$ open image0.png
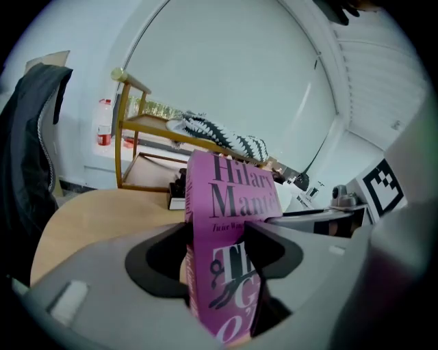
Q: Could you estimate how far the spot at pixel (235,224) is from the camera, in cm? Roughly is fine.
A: 10 cm.
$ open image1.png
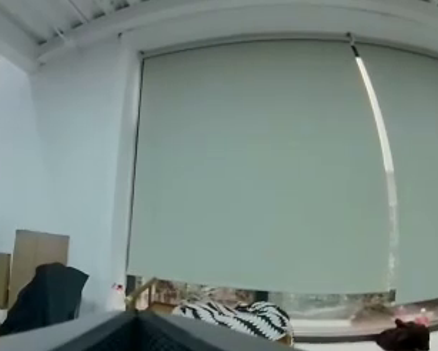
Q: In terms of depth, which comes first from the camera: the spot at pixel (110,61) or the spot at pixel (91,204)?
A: The spot at pixel (91,204).
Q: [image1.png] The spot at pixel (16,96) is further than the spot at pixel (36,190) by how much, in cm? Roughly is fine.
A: 30 cm.
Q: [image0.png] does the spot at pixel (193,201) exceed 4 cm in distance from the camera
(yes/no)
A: Yes.
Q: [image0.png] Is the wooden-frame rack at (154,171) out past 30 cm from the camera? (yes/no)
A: Yes.
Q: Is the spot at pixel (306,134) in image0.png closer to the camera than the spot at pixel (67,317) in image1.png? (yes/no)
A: No.
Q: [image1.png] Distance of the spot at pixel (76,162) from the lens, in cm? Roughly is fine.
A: 129 cm.
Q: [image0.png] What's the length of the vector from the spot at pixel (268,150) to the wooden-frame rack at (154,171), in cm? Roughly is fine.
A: 120 cm.
